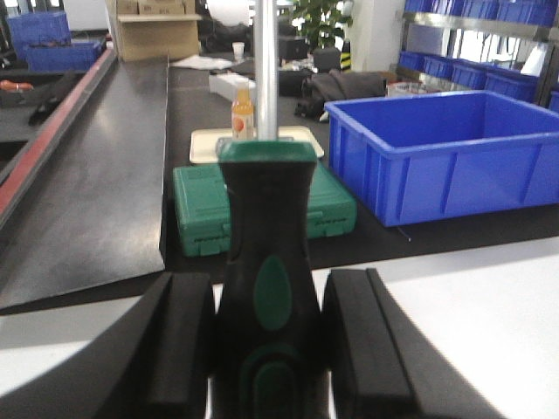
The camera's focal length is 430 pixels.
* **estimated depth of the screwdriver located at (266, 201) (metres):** 0.1
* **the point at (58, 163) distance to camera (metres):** 1.1
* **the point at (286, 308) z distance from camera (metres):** 0.1
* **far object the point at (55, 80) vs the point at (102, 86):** point at (55, 80)
